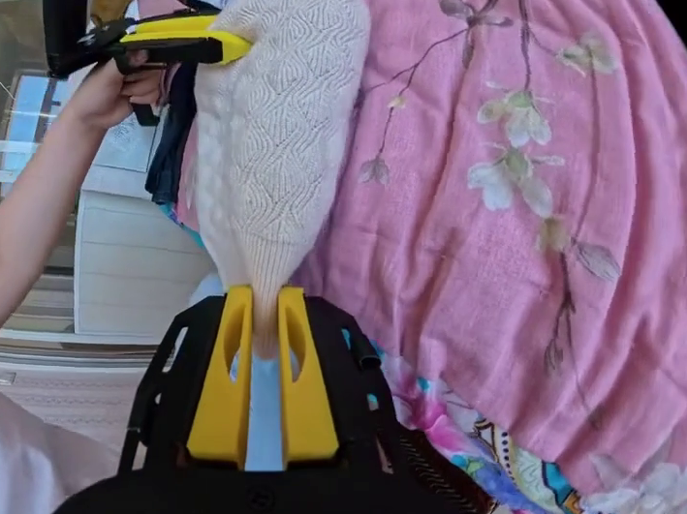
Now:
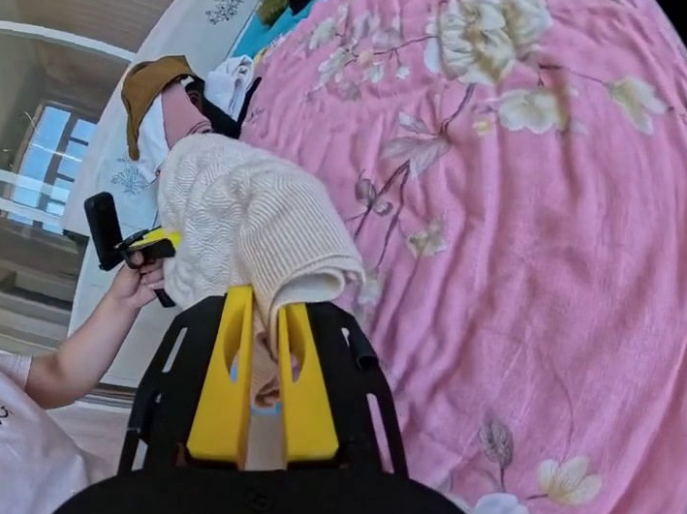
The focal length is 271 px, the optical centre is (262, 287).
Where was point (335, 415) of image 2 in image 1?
on the gripper
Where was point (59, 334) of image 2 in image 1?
[65, 303]
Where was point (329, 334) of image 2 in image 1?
on the gripper
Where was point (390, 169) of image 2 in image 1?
out of view
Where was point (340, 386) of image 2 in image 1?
on the gripper
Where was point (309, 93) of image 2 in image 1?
out of view
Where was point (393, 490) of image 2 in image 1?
on the gripper
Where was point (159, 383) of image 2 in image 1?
on the gripper
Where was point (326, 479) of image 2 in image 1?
on the gripper
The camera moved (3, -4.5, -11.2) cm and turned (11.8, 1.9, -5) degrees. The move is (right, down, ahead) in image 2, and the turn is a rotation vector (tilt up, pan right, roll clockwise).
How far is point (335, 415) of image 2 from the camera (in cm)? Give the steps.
Same point in image 1: it moves with the camera, so can't triangulate
Estimated depth ≈ 6.6 cm
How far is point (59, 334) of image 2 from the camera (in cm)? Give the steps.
Same point in image 1: (65, 303)
Lens distortion: too large to triangulate
Estimated depth ≈ 188.3 cm
